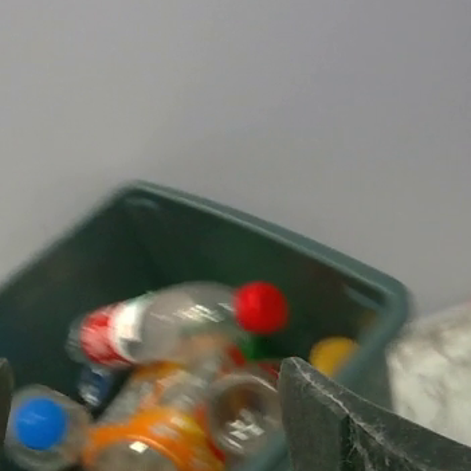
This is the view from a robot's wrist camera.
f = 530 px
If the smooth blue cap seen at (40,426) were nudged away from the picture's centre line, which way would it travel, left or right?
Left.

Suppose a caption reads 'the smooth blue cap seen at (40,426) appears on the right side of the bottle seen at (177,322)'. Is the caption correct?
No.

If this image were displayed mirrored, would the part of the bin seen at (150,238) show up on the right or left half?
Right.

